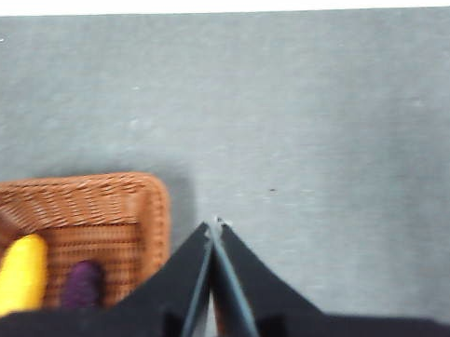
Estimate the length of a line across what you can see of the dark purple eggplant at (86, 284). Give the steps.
Physical span ≈ 3.7 cm
Opposite edges: (62, 284), (104, 284)
Span in pixels = 104 − 62 = 42 px
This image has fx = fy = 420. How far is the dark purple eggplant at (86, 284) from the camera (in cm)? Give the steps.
Depth = focal length × physical span / span in pixels = 420 × 3.7 / 42 = 37.0 cm
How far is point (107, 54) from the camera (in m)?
0.570
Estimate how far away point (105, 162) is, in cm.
49.0
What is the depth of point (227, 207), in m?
0.463
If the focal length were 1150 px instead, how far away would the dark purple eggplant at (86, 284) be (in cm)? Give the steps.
Depth = focal length × physical span / span in pixels = 1150 × 3.7 / 42 = 101.3 cm
